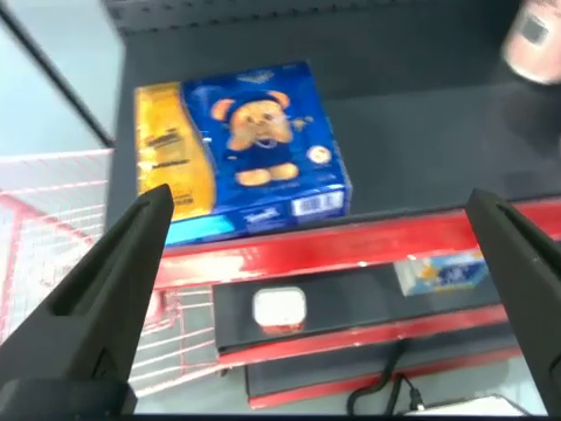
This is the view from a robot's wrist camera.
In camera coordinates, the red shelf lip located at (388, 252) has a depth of 33.1 cm.
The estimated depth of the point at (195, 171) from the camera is 29.2 cm.
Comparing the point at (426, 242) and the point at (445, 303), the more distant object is the point at (445, 303).
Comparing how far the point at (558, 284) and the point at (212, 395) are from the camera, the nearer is the point at (558, 284).
